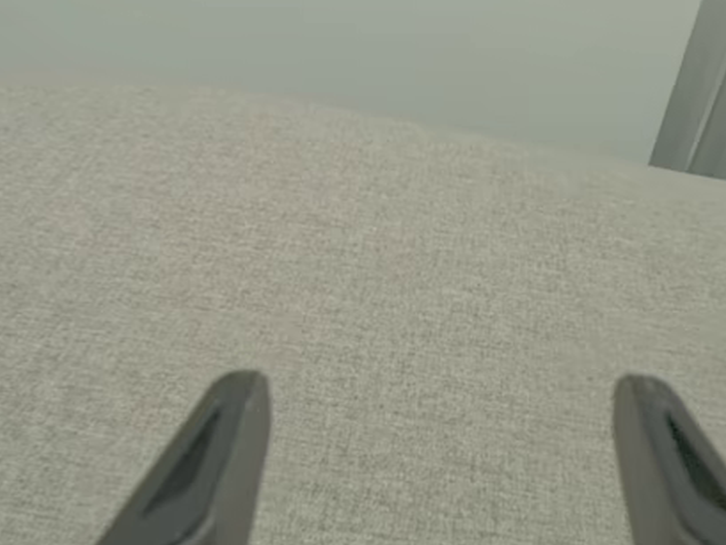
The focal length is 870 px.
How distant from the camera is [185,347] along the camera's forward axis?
0.875ft

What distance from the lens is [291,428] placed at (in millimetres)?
241

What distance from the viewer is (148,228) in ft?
1.066

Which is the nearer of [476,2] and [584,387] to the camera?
[584,387]

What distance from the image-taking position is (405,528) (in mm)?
215

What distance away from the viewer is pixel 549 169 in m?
0.423

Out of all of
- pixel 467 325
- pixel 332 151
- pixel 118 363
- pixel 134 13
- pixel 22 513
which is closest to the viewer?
pixel 22 513

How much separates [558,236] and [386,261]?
0.077 m

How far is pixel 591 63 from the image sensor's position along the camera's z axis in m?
0.724

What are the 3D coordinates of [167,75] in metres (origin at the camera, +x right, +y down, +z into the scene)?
(-0.168, -0.171, 0.784)

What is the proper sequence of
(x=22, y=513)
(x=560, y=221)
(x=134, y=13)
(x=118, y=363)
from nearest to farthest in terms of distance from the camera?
1. (x=22, y=513)
2. (x=118, y=363)
3. (x=560, y=221)
4. (x=134, y=13)

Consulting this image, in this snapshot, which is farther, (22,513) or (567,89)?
(567,89)

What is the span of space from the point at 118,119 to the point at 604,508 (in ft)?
0.956

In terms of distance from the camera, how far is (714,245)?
36.2 centimetres

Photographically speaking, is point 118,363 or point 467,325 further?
point 467,325

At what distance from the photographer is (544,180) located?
0.407 m

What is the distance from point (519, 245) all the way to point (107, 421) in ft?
0.569

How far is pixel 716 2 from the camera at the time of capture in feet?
2.249

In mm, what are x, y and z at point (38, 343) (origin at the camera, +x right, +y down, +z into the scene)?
(-97, 22, 264)

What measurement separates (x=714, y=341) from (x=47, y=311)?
0.224 meters

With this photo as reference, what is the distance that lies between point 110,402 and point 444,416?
95 mm

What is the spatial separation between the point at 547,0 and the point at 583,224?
0.398 m

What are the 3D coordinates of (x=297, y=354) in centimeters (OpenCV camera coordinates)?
(-2.0, 2.5, 26.9)
